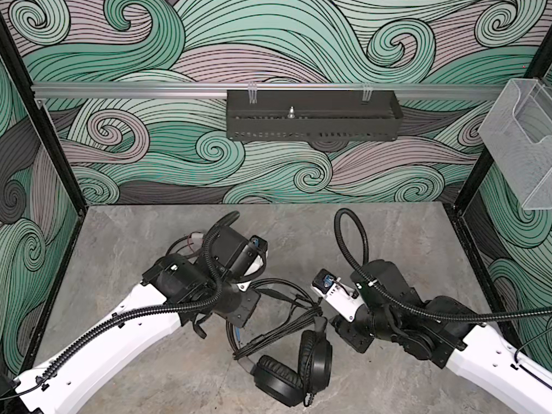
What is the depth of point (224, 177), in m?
1.204
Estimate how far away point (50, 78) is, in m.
0.974
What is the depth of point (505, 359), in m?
0.473
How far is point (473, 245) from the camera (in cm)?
122.8
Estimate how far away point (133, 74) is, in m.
0.970
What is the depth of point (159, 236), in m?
1.174
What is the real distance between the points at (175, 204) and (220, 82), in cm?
43.0
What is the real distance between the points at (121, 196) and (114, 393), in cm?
62.1
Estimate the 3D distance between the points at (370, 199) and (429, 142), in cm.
24.3
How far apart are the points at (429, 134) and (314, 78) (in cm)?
37.2
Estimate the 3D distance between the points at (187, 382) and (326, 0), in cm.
88.0
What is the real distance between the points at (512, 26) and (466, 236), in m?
0.593
